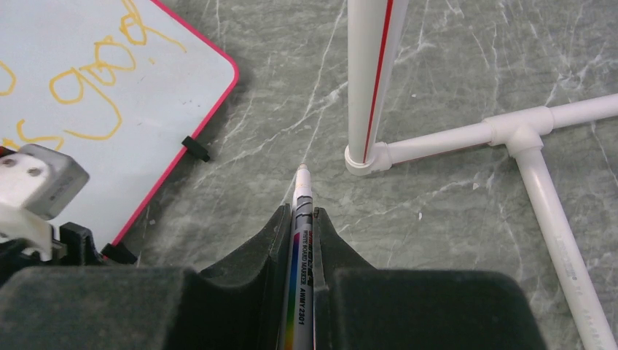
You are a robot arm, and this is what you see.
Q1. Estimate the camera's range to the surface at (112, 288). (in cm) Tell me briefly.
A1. Maybe 3.2 centimeters.

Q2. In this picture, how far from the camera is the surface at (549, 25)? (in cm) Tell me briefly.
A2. 40.9 centimeters, roughly.

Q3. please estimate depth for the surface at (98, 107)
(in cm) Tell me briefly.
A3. Somewhere near 35.3 centimeters.

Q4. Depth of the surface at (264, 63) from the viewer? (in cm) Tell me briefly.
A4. 43.9 centimeters or so.

